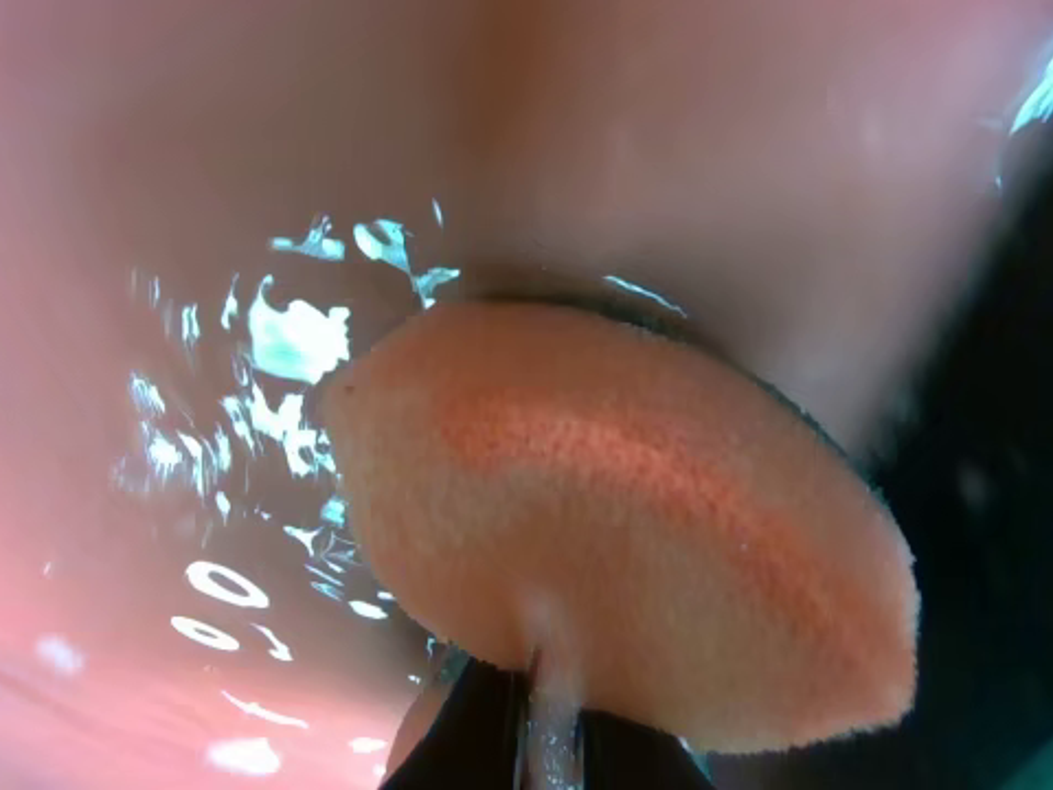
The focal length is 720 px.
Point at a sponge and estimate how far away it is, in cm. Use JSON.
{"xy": [617, 518], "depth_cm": 6.7}
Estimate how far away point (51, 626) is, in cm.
11.2
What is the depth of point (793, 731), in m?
0.070
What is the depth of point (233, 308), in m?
0.079
